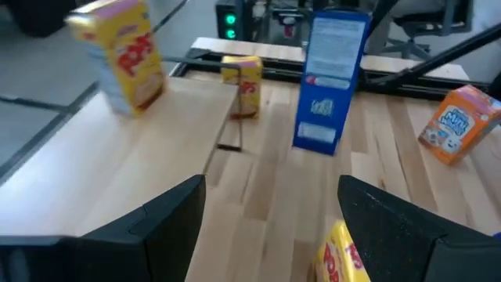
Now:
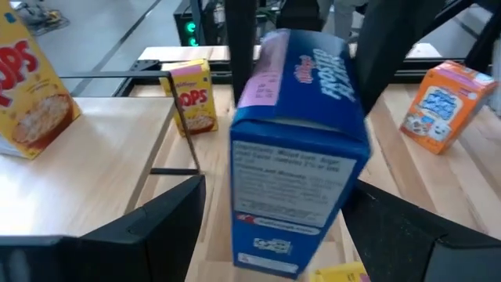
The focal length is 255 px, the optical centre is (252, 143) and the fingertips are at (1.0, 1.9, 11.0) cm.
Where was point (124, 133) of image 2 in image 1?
[201, 108]
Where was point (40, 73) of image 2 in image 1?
[151, 56]
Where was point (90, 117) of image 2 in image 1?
[175, 92]
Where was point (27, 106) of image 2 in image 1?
[142, 78]
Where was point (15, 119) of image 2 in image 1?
[134, 87]
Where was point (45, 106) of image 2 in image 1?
[150, 80]
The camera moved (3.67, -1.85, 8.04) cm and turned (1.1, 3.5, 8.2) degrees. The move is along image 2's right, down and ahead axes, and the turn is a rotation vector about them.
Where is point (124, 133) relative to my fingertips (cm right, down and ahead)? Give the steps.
In image 1: (201, 108)
Lens distortion: small
With the camera's turn undone = (201, 108) rotated by (-1.1, -3.5, -8.2) degrees = (181, 121)
Disparity in x = 181 - 124 = 57 px
Pixels from centre = 181 - 252 = -71 px
Depth = (focal length × move right - pixels from centre × move ahead) / disparity = (255 × 3.67 - (-71) × 8.04) / 57 = (935.85 - (-570.84)) / 57 = 1506.69 / 57 = 26.4 cm
Right of the camera ≈ -13.4 cm
Down from the camera ≈ -1.0 cm
Offset = (right, down, depth) - fingertips = (-13.4, -1.0, 26.4) - (1.0, 1.9, 11.0) = (-14.4, -2.9, 15.4) cm
Between the fingers? no
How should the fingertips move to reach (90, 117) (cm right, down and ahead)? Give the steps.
In image 1: (175, 92)
Lens distortion: small
With the camera's turn undone = (175, 92) rotated by (-1.1, -3.5, -8.2) degrees = (152, 109)
Disparity in x = 152 - 90 = 62 px
Pixels from centre = 152 - 252 = -100 px
Depth = (focal length × move right - pixels from centre × move ahead) / disparity = (255 × 3.67 - (-100) × 8.04) / 62 = (935.85 - (-804)) / 62 = 1739.85 / 62 = 28.1 cm
Right of the camera ≈ -18.1 cm
Down from the camera ≈ -2.9 cm
Offset = (right, down, depth) - fingertips = (-18.1, -2.9, 28.1) - (1.0, 1.9, 11.0) = (-19.1, -4.8, 17.1) cm
Between the fingers? no
